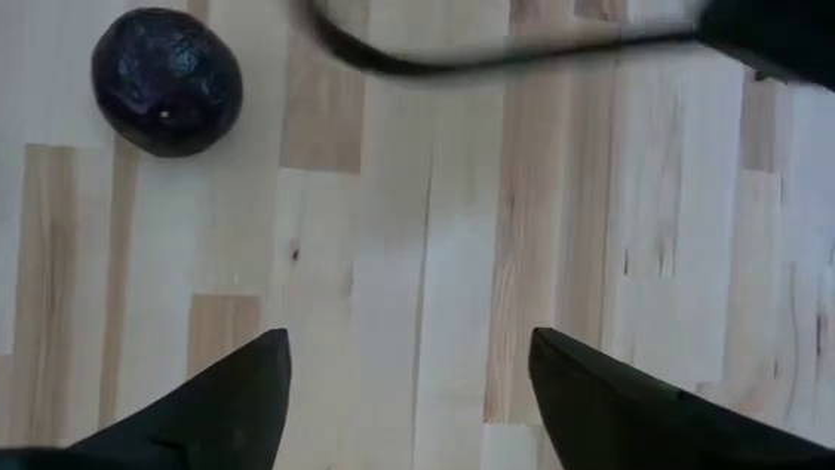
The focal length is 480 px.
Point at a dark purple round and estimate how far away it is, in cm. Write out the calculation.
Location: (163, 65)
Endpoints: (117, 130), (214, 34)
Span in pixels = sqrt((214 - 117)**2 + (130 - 34)**2) = 136 px
True span ~ 6.3 cm
Depth = focal length * true span / span in pixels = 480 * 6.3 / 136 = 22.2 cm
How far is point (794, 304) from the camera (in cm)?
33.8
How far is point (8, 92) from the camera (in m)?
0.25
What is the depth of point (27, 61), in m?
0.25
